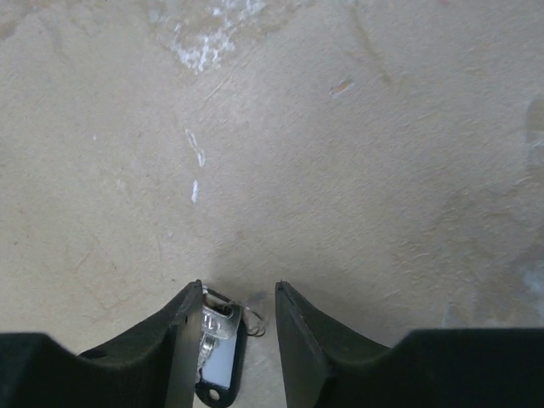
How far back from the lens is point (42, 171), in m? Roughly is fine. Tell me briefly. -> The z-distance from the camera to point (42, 171) is 0.17 meters.
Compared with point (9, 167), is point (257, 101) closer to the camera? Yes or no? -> Yes.
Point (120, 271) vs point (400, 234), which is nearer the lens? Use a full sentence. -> When point (120, 271) and point (400, 234) are compared by distance to the camera, the closer is point (400, 234).
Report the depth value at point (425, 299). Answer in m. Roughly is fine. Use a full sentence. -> Judging by eye, point (425, 299) is 0.15 meters from the camera.
